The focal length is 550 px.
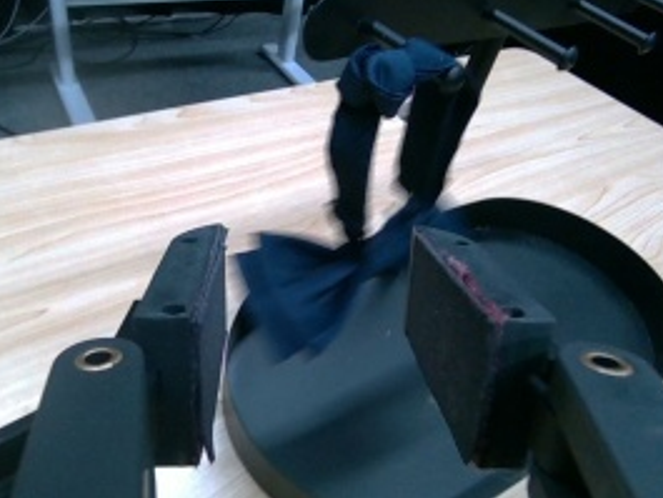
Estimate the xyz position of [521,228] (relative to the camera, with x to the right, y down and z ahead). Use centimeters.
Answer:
(14.0, -1.5, 42.4)

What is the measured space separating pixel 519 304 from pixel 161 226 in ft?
1.03

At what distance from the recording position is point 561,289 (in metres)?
0.40

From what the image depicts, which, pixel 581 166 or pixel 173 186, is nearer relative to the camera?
pixel 173 186

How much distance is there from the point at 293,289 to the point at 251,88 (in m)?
1.64

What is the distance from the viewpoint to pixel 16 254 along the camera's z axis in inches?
12.47

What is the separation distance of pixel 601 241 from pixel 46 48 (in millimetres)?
1840

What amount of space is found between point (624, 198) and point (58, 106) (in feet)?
4.86

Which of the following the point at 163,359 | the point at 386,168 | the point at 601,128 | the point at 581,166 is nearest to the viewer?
the point at 163,359

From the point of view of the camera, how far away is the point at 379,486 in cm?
26.7

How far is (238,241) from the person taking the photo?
365mm

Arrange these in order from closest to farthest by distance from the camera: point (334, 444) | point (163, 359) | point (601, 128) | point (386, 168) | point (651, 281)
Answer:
point (163, 359), point (334, 444), point (651, 281), point (386, 168), point (601, 128)

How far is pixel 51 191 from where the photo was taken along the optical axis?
0.36 m

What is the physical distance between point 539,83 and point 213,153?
404 millimetres

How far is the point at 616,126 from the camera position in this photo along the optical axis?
596 mm

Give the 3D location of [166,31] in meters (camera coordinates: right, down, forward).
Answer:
(-0.607, -0.801, 1.922)

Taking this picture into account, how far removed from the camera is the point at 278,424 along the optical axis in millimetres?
277

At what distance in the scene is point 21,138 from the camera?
0.39 m

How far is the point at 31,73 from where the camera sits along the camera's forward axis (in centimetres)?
157.9

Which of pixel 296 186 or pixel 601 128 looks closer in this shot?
pixel 296 186

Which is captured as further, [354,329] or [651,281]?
[651,281]

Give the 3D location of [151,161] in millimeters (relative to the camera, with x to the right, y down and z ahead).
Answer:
(-139, -68, 405)

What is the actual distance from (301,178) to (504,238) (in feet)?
0.52
